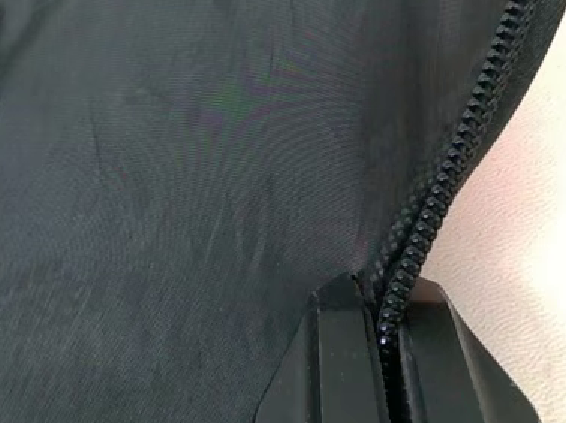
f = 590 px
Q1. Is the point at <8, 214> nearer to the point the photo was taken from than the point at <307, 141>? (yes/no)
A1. no

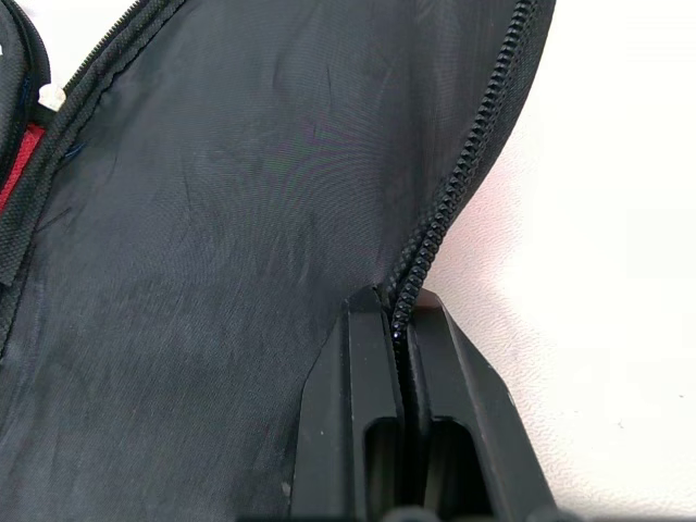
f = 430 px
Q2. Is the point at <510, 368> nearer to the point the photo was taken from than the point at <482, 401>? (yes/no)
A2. no

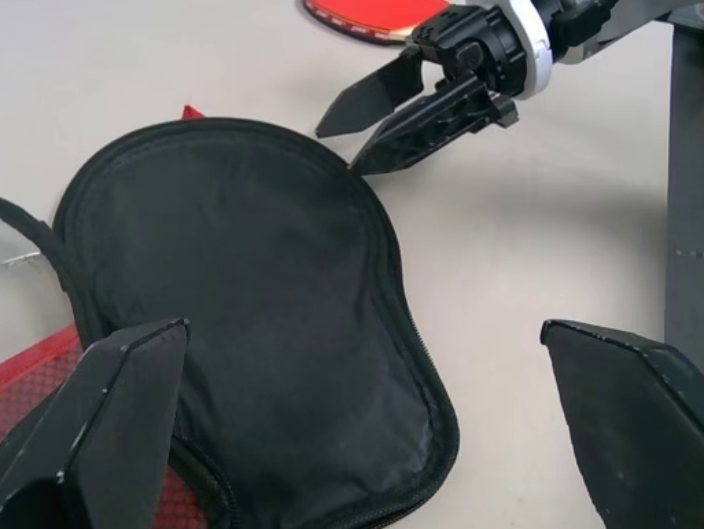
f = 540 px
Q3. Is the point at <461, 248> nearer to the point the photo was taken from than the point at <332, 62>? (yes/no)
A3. yes

